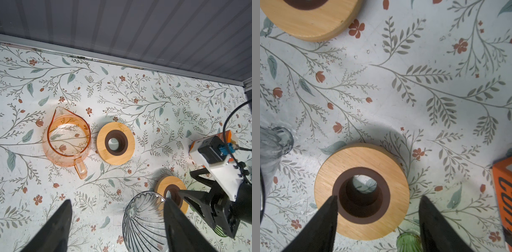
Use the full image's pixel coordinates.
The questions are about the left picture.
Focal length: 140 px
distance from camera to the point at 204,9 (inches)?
14.1 in
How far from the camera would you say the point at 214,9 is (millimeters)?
362 mm
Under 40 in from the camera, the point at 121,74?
yep
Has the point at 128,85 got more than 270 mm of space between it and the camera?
yep
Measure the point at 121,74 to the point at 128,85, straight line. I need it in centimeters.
3.7 cm
